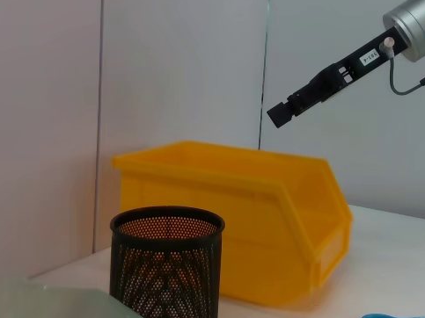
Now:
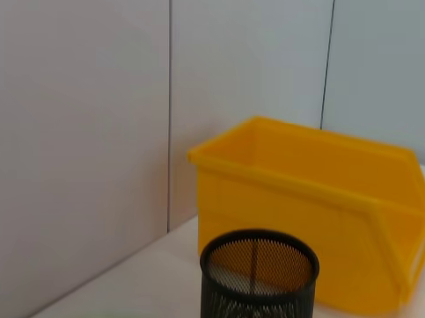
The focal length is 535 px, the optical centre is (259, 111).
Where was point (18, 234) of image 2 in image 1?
out of view
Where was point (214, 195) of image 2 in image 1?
[137, 199]
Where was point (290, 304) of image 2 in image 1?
[196, 250]
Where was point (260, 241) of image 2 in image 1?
[173, 218]
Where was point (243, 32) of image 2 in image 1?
[174, 66]
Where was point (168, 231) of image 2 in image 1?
[93, 251]
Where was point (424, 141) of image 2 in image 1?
[352, 184]
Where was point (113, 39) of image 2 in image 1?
[43, 47]
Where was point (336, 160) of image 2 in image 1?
[258, 174]
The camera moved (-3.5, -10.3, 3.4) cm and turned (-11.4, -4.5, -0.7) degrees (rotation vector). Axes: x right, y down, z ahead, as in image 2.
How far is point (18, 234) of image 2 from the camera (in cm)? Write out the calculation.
Same point in image 1: out of view, so can't triangulate
Estimated depth ≈ 42.8 cm
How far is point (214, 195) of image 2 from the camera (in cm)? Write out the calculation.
Same point in image 1: (137, 199)
Lens distortion: small
Without the rotation = (137, 199) rotated by (11.4, 4.5, 0.7) degrees = (181, 90)
Parallax in y = 90 − 195 = -105 px
Pixels from centre = 90 − 111 = -21 px
Depth = (focal length × move down − pixels from centre × move ahead) ÷ parallax = (535 × (-10.3) − (-21) × 3.4) ÷ (-105) = (-5510.5 − (-71.4)) ÷ (-105) = -5439.1 ÷ (-105) = 51.8 cm
